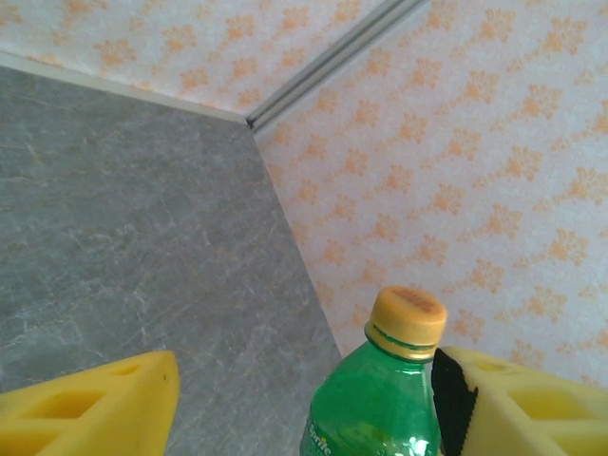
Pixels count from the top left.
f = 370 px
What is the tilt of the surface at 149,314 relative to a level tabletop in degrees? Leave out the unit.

0

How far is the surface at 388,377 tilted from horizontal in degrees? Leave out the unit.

70

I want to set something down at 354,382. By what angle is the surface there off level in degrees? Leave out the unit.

88

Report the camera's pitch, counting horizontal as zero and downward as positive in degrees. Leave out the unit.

31

